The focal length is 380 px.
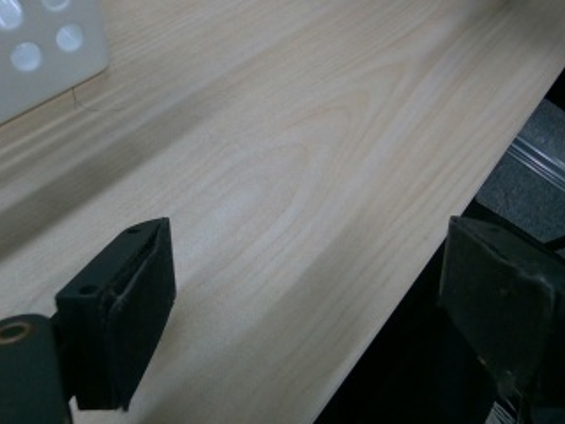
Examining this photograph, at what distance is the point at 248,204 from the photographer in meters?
0.135

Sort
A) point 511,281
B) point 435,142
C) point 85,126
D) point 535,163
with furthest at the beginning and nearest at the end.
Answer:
point 535,163, point 435,142, point 85,126, point 511,281

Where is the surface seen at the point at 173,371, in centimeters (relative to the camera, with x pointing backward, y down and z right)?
(-10.5, 4.4, -3.0)

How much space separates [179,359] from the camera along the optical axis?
107 mm

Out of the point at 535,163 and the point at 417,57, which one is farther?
the point at 535,163

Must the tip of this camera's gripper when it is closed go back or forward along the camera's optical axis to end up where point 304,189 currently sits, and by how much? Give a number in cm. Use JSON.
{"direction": "forward", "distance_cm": 2.9}

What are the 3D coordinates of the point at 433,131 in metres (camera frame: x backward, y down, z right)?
(-0.170, -0.036, 0.067)

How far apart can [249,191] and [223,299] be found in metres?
0.040

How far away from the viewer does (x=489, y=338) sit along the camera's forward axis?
0.078m

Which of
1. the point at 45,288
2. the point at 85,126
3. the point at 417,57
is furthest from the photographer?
the point at 417,57

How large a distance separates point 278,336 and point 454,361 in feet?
0.453

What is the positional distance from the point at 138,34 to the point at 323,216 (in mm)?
112

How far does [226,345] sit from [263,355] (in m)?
0.011

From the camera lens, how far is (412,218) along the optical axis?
14.6cm

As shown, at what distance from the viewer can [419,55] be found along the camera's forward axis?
19.4 cm

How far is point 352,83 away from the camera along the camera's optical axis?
0.571 ft

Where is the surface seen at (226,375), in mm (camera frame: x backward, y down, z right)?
(-108, 46, -16)

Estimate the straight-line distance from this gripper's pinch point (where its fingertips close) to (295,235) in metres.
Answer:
0.020

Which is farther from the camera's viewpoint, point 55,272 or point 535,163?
point 535,163

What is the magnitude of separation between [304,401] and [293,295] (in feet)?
0.101

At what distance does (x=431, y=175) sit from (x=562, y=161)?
4.558 ft

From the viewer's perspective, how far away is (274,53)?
174 mm

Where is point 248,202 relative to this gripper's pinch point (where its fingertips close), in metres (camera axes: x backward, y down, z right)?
(-0.022, -0.011, -0.021)

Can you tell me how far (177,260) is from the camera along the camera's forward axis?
4.75 inches

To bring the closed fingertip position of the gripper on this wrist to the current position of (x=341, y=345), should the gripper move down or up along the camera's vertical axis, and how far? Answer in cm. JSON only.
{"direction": "down", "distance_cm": 3.4}

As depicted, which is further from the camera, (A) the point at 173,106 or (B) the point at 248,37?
(B) the point at 248,37

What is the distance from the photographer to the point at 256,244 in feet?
0.421
